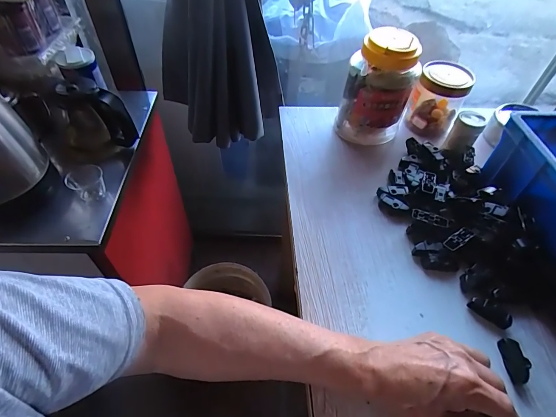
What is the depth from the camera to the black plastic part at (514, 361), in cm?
36.9
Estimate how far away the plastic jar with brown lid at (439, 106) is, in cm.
60.7
